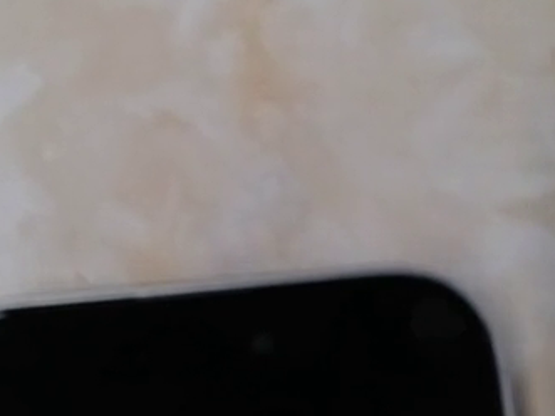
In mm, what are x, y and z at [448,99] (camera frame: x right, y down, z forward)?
(26, -16, 128)

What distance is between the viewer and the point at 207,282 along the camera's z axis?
0.380 feet

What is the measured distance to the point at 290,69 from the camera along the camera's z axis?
128mm

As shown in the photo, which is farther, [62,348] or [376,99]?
[376,99]

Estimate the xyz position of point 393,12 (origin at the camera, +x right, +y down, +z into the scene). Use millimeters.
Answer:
(18, -31, 133)

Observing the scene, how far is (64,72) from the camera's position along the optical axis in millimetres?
125

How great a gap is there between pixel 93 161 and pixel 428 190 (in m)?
0.05

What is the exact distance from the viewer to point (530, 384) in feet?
0.37

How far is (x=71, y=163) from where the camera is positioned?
0.395 ft

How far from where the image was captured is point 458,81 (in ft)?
0.42

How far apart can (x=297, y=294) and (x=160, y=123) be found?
1.35 inches

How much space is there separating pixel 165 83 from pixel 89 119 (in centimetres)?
1.2

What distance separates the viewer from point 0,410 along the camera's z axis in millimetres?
99

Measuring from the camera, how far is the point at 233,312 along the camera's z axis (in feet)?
0.35

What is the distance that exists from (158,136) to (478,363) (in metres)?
0.06

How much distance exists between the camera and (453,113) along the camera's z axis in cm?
12.7

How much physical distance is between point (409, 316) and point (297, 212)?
23 mm

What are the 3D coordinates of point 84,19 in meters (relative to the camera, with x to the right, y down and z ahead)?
(-0.029, -0.029, 0.129)

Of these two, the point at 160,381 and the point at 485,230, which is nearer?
the point at 160,381

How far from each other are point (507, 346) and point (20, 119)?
77mm
